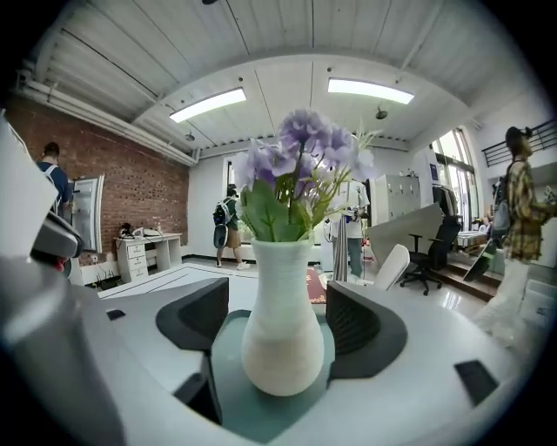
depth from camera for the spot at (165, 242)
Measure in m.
approximately 2.048 m
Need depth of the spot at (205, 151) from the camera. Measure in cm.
approximately 301.3 cm
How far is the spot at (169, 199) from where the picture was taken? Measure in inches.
approximately 102.3 in
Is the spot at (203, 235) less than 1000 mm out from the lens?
no
